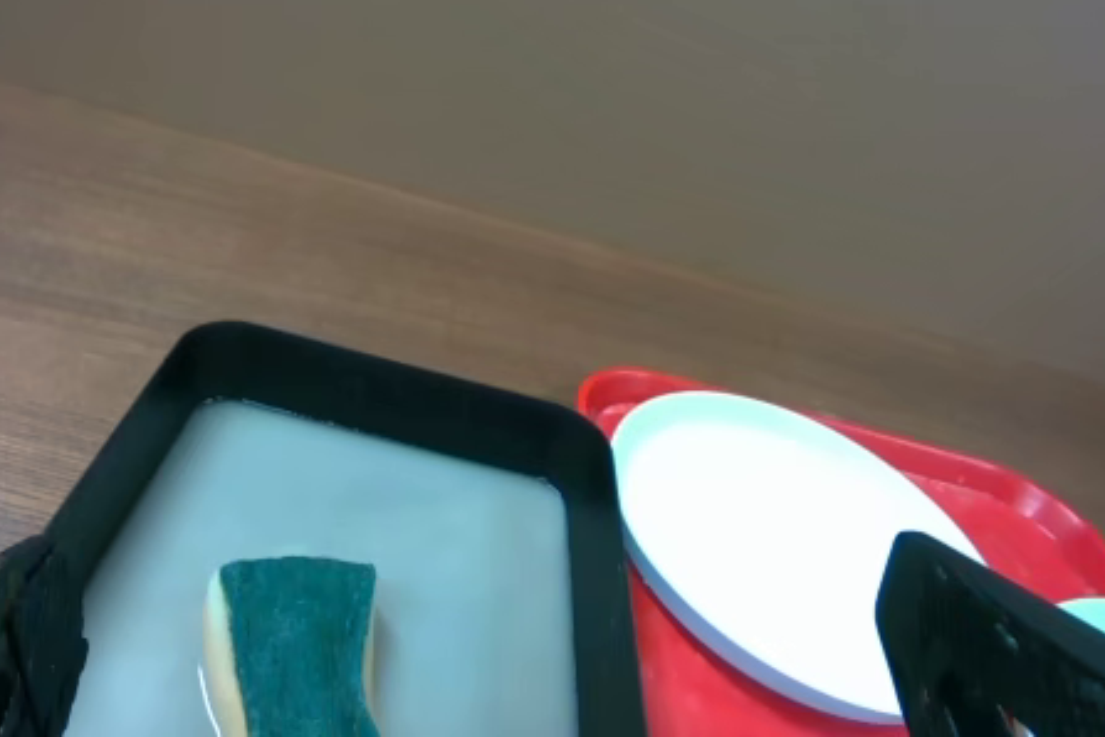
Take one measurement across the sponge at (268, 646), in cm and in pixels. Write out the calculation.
Physical size: about 4.9 cm
Endpoints: (206, 646), (372, 646)
Size in pixels = 372 - 206 = 166 px
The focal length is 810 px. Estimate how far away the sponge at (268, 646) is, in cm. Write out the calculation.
Depth = focal length * physical size / size in pixels = 810 * 4.9 / 166 = 23.9 cm
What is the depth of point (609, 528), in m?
0.320
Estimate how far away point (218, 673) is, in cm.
23.3
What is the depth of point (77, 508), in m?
0.250
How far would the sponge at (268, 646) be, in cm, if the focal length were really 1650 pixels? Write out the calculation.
Depth = focal length * physical size / size in pixels = 1650 * 4.9 / 166 = 48.7 cm
